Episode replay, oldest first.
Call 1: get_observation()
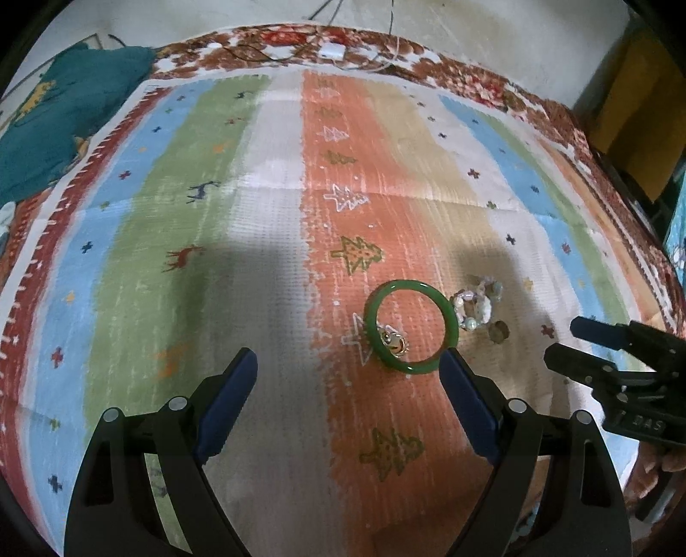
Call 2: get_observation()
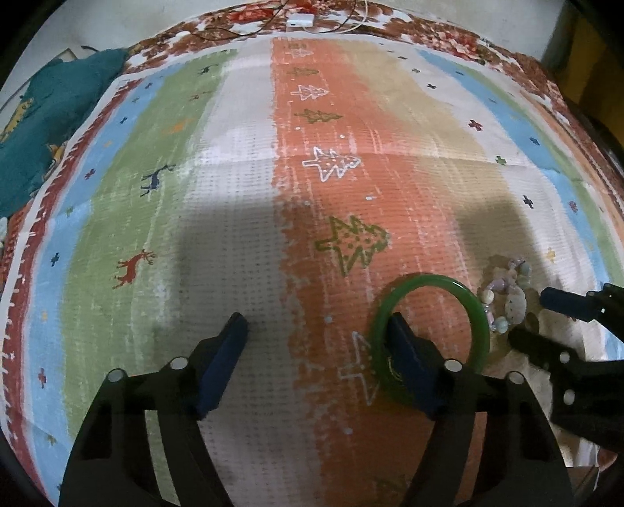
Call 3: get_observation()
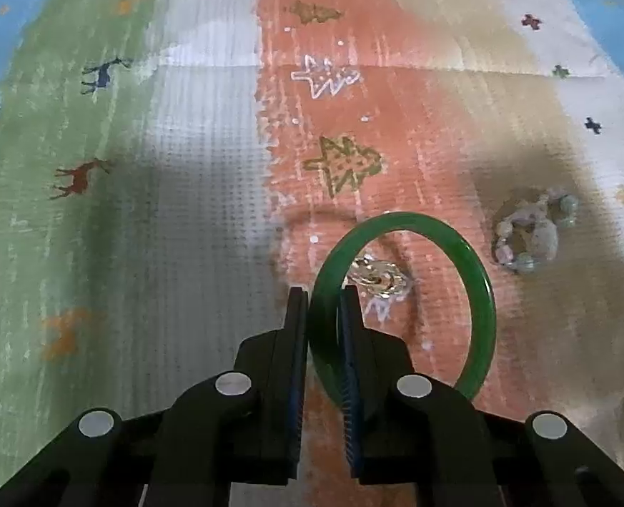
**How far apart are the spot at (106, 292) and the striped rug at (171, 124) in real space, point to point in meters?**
~0.101 metres

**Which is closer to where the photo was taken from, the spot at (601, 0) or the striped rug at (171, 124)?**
It's the striped rug at (171, 124).

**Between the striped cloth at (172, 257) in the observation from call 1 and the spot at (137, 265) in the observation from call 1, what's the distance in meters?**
About 0.035 metres.

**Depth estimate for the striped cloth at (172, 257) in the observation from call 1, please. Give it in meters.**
The camera is 0.179 metres from the striped cloth at (172, 257) in the observation from call 1.

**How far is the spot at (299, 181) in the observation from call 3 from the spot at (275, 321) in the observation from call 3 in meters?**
Best guess: 0.074 metres.

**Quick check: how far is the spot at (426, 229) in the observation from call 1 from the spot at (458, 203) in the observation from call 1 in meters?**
It's about 0.073 metres.

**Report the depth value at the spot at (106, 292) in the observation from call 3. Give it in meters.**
Approximately 0.187 metres.

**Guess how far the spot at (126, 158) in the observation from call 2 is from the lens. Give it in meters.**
Its depth is about 0.175 metres.

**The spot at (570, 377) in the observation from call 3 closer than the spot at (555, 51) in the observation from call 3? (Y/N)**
Y

